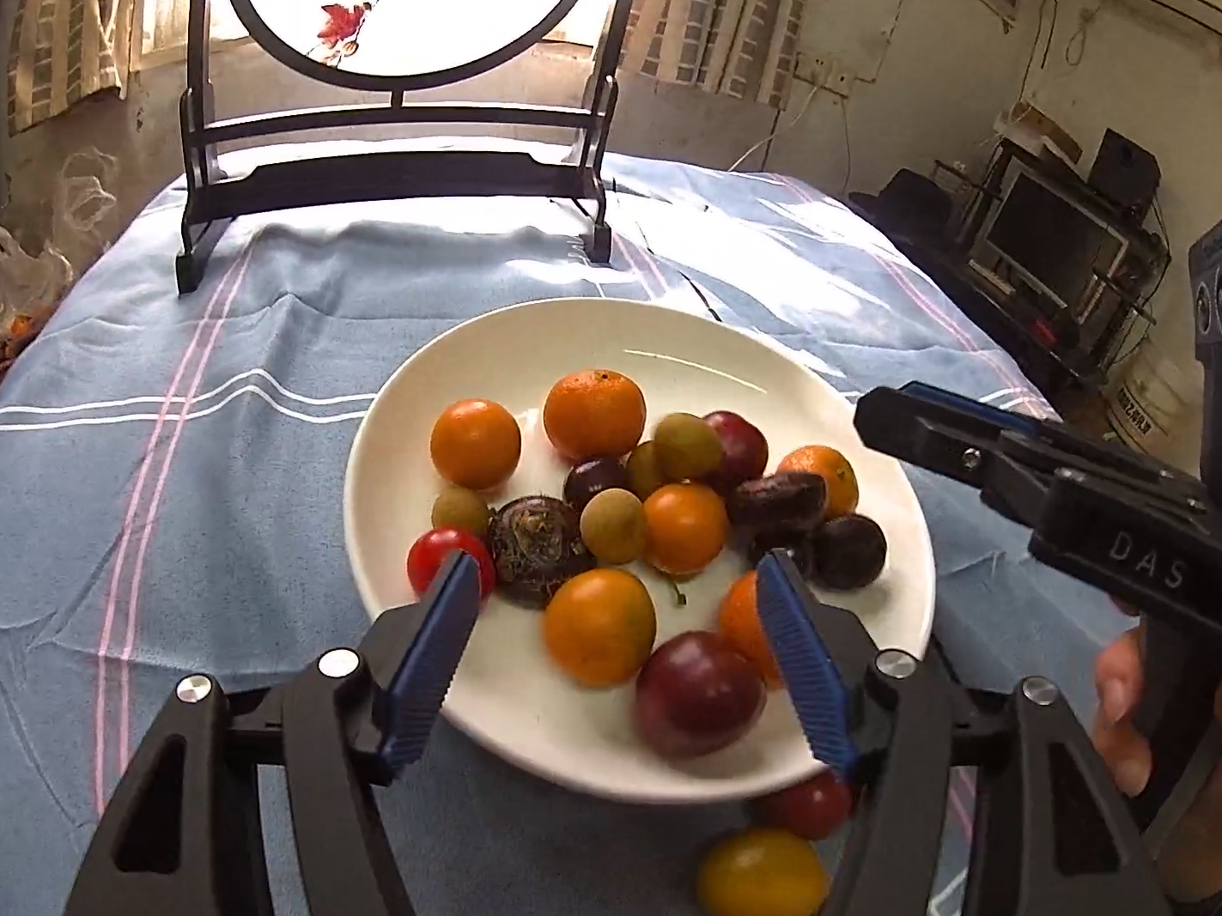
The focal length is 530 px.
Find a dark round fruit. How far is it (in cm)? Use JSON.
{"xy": [538, 552], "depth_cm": 18.1}
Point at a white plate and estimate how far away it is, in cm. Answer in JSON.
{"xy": [510, 699], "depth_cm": 15.3}
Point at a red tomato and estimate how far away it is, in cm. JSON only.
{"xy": [811, 808], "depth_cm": 12.8}
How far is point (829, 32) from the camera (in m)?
0.96
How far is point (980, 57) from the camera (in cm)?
100.8
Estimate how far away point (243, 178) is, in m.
0.32
